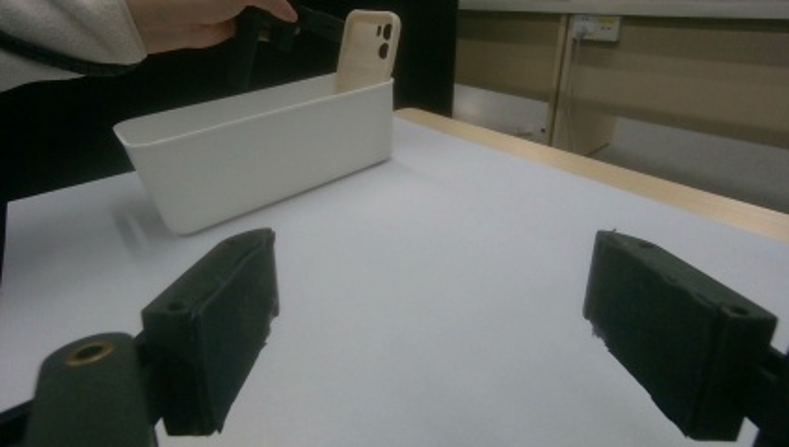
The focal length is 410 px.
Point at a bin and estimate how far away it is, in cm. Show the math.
Location: (261, 157)
Edges: (142, 180), (391, 123)
Span in the image = sqrt((391 - 142)^2 + (180 - 123)^2) = 255 px
Real span ≈ 26.0 cm
Distance = focal length * real span / span in the image = 410 * 26.0 / 255 = 41.8 cm
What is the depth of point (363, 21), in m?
0.476
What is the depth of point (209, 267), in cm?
7.5
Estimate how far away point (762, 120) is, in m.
1.250
